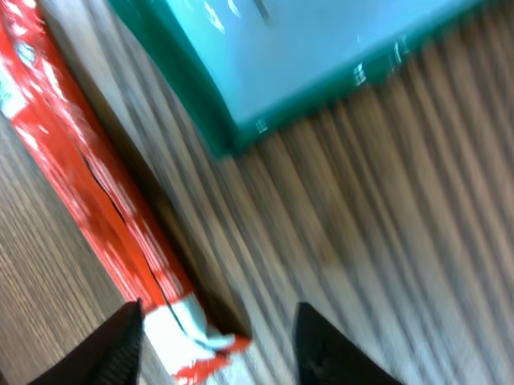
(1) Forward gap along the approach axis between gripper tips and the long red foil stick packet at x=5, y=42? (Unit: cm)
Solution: 5.9 cm
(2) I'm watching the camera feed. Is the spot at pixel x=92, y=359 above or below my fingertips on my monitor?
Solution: Below
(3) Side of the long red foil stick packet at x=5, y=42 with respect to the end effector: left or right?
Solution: Left
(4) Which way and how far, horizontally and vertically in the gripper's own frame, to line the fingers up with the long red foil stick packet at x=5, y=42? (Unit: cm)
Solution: 7.5 cm to the left, 6.9 cm up
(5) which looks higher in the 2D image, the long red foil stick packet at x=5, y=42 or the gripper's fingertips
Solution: The long red foil stick packet at x=5, y=42
